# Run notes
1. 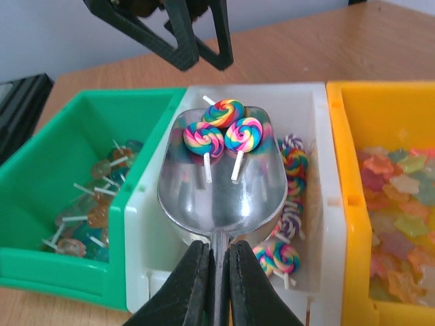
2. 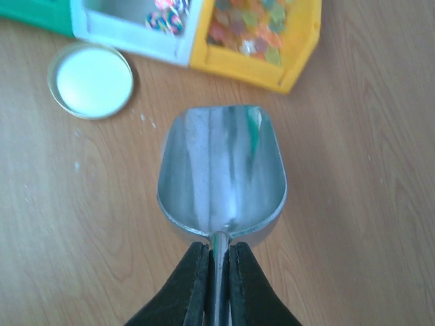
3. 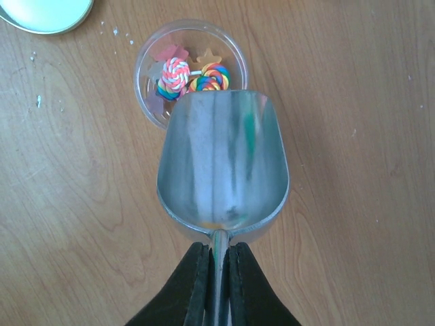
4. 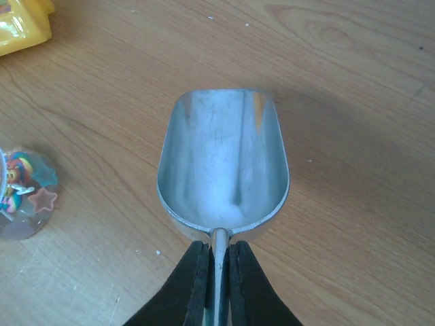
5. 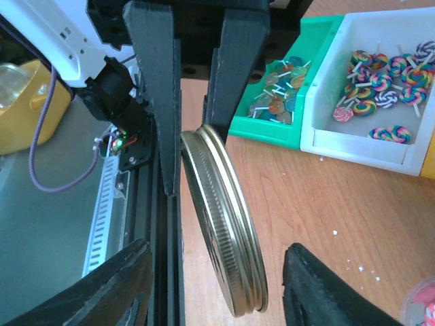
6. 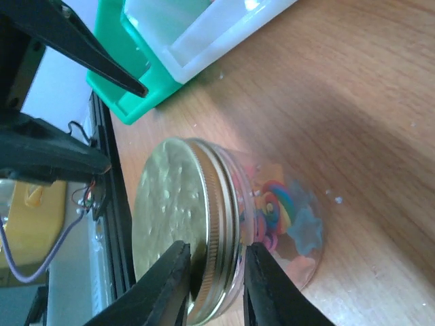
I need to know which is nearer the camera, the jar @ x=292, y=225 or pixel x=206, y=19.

The jar @ x=292, y=225.

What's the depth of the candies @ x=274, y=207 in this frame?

~11.4 centimetres.

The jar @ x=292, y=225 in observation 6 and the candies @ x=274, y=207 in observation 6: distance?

~1.4 centimetres.

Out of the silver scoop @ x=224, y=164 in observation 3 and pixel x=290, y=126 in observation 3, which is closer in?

The silver scoop @ x=224, y=164 in observation 3.

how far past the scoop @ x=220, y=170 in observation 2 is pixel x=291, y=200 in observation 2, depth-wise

~20.4 centimetres.

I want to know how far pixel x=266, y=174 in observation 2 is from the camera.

~12.3 centimetres.

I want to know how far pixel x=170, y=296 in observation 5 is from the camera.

~32.3 centimetres.

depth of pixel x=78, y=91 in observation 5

~40.9 centimetres.

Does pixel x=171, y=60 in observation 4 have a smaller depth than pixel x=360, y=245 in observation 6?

No.

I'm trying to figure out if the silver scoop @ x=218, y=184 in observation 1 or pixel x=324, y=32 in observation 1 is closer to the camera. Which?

The silver scoop @ x=218, y=184 in observation 1.

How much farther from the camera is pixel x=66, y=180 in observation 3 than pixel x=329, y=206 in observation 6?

10.9 centimetres.

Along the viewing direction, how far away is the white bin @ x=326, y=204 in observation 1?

~13.9 centimetres.

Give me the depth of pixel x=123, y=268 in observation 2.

~28.8 centimetres.

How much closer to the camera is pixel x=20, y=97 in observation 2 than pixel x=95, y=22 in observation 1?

24.5 centimetres.

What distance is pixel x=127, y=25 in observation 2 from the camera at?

~27.1 centimetres.

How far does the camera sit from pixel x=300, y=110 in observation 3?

~26.9 centimetres.

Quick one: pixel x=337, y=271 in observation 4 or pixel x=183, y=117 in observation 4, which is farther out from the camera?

Pixel x=337, y=271 in observation 4.

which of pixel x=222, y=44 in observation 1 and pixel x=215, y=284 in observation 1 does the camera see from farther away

Pixel x=222, y=44 in observation 1.

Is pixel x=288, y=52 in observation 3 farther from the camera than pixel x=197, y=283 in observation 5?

No.

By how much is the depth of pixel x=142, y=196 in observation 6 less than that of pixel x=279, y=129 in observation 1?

10.2 centimetres.

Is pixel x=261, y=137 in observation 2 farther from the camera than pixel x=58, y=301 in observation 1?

No.

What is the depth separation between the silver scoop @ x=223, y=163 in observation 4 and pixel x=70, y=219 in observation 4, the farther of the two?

~8.6 centimetres.

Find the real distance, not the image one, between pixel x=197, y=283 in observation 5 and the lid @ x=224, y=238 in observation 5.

~26.5 centimetres.

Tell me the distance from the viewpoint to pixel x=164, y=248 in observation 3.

~26.5 centimetres.

